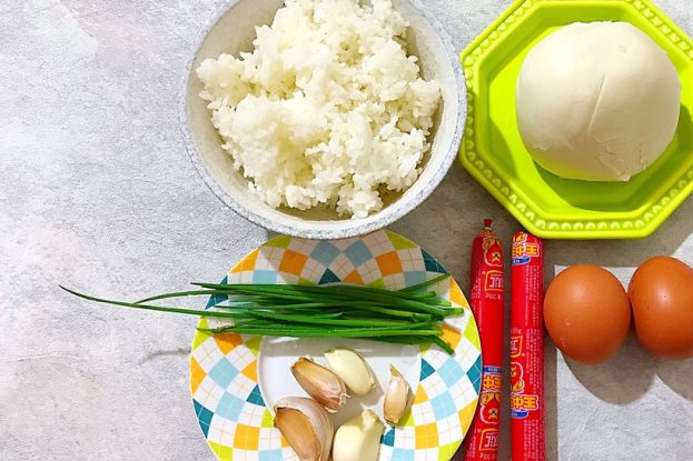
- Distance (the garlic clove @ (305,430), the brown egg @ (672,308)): 8 in
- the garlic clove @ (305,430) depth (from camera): 19 in
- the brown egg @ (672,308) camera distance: 19 in
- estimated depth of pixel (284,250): 20 in
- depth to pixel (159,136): 21 in
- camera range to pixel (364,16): 18 in
